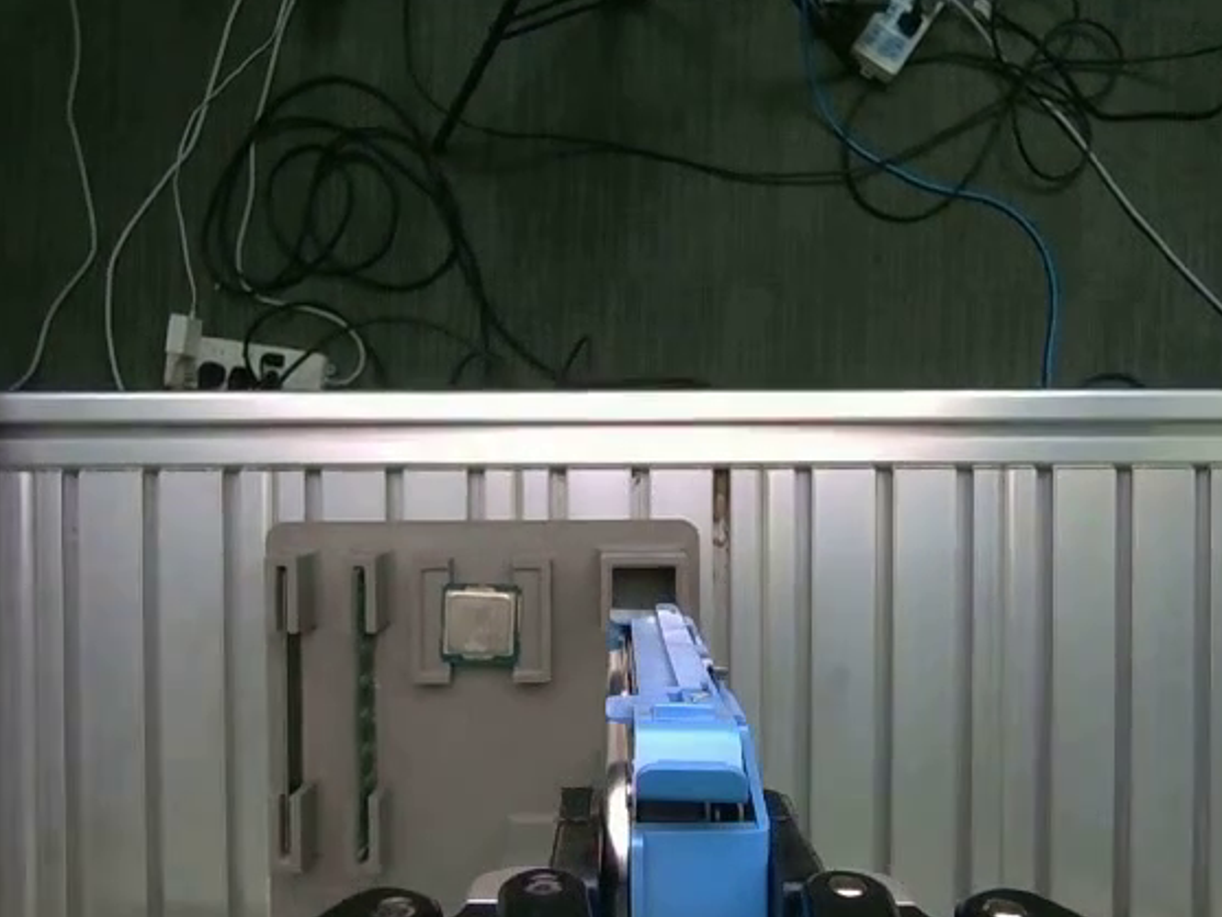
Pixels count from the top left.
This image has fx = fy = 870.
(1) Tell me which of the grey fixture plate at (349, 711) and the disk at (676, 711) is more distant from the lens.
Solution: grey fixture plate
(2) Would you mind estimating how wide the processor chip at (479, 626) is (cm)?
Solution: 3.5
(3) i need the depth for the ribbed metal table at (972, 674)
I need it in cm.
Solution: 42.7
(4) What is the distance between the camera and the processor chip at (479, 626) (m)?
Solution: 0.403
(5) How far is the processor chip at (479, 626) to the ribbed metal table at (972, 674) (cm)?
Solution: 24.2
